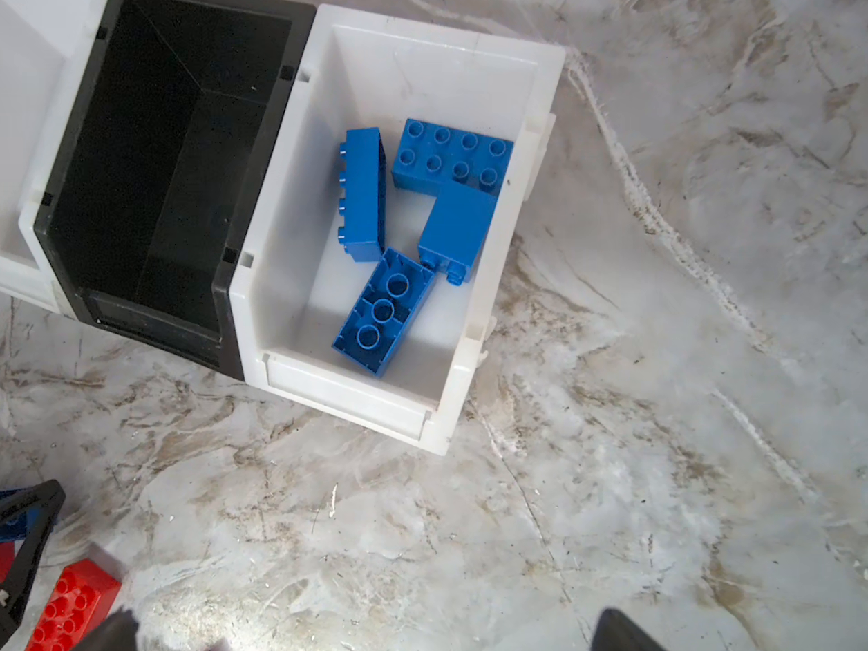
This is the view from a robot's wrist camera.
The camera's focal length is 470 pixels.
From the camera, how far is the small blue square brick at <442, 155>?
About 268 millimeters

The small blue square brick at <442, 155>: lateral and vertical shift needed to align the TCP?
47 millimeters right / 71 millimeters up

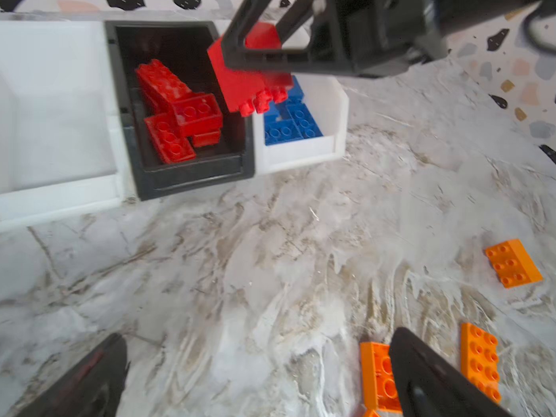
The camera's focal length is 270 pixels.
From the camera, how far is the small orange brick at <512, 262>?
About 315 millimeters

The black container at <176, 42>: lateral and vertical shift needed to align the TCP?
92 millimeters left / 98 millimeters up

